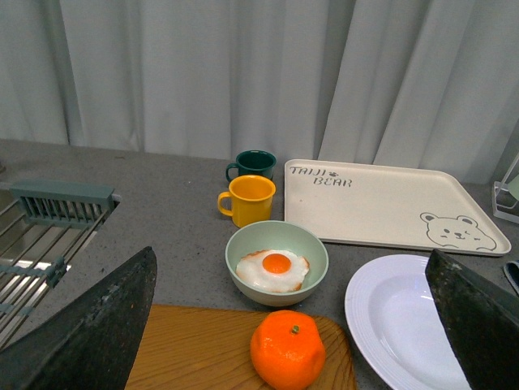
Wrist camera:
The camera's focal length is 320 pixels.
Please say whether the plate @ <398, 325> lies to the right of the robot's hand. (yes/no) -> Yes
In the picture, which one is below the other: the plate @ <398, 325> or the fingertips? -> The plate @ <398, 325> appears below the fingertips in the picture.
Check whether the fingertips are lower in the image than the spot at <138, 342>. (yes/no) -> No.
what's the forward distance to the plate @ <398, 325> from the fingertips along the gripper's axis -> It's 19.3 centimeters.
